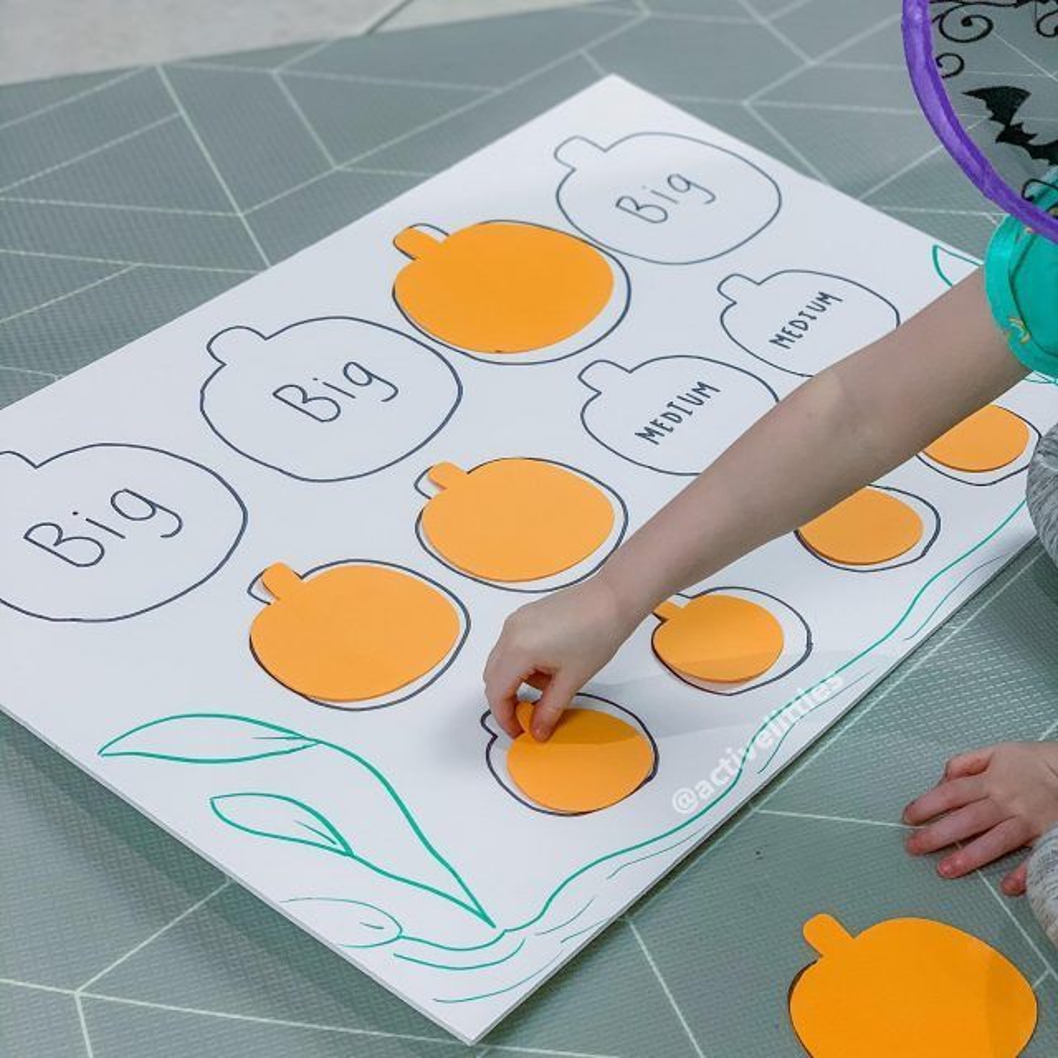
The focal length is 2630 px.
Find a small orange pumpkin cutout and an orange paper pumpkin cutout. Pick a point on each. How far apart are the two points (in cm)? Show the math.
Small orange pumpkin cutout: at (910, 994), depth ≈ 128.7 cm
Orange paper pumpkin cutout: at (501, 286), depth ≈ 165.7 cm
Offset across the image ≈ 43.2 cm
Depth offset = 165.7 - 128.7 = 37.0 cm
Total distance = √(offset across the image² + depth offset²) = √(43.2² + 37.0²) = 56.9 cm
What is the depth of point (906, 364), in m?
1.28
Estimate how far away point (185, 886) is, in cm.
132.7
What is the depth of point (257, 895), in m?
1.30
